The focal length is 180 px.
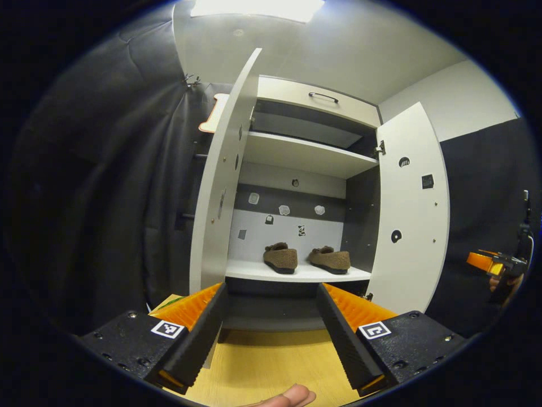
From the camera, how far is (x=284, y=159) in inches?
26.23

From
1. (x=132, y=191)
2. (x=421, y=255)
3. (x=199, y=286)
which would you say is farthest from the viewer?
(x=132, y=191)

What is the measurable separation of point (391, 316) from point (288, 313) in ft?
1.821

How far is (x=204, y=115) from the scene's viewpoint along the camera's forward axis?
30.50 inches

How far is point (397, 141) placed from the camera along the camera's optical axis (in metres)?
0.441

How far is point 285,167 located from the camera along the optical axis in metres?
0.742

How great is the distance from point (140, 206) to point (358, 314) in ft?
2.581

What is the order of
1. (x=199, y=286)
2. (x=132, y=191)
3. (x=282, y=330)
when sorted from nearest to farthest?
(x=199, y=286), (x=282, y=330), (x=132, y=191)

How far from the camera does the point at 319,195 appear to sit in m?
0.752

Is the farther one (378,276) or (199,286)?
(378,276)

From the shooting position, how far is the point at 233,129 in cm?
25.7

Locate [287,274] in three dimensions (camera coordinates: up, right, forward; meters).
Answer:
(-0.224, 0.046, 0.467)

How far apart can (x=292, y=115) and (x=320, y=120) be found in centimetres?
11.0

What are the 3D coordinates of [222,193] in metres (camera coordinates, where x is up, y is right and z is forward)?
(0.017, -0.074, 0.266)

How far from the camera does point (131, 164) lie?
53.0 centimetres

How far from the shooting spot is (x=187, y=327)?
6.8 cm

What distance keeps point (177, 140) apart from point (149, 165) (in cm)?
20.9

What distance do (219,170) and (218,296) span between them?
165 millimetres

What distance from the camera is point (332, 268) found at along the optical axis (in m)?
0.495

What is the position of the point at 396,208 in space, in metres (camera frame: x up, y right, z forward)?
(-0.016, 0.361, 0.431)

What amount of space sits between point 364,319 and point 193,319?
10.1cm

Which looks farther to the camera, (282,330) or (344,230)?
(344,230)
